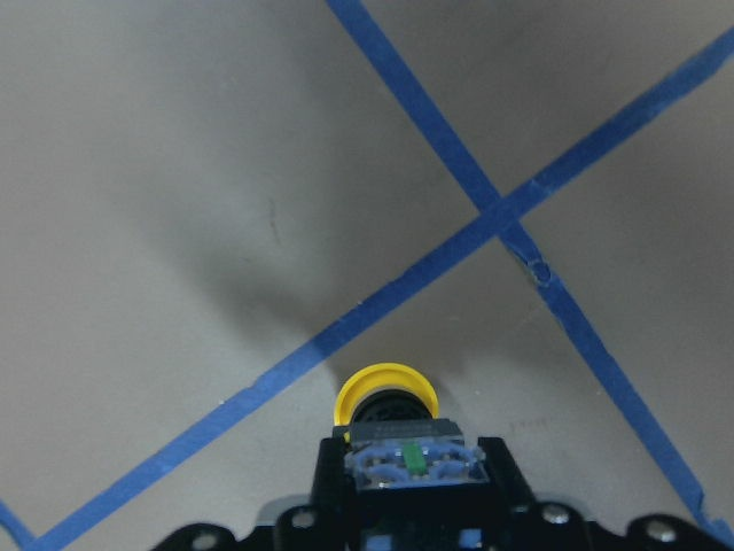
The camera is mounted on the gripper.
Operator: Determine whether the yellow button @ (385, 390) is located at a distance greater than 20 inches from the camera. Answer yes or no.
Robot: no
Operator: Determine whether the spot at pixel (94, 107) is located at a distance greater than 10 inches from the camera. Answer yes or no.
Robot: no
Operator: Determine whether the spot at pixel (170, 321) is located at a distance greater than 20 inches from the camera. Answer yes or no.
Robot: no
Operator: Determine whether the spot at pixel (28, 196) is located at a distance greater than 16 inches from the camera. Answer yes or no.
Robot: no
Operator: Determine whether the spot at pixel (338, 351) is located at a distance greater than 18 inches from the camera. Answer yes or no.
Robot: no
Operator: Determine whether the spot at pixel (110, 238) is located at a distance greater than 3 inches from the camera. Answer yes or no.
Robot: yes
